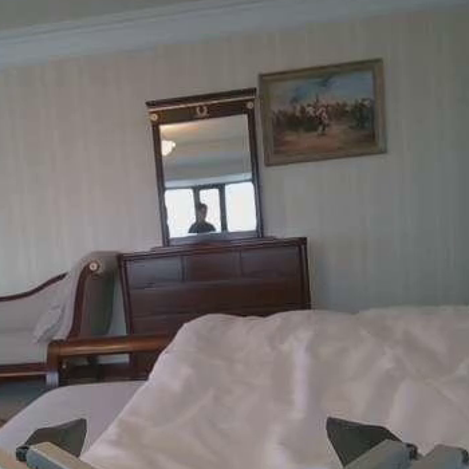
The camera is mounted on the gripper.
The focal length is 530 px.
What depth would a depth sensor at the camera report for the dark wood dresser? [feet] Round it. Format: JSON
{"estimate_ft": 11}
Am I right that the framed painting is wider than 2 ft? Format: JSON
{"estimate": true}
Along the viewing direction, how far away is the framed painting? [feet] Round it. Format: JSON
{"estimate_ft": 12}
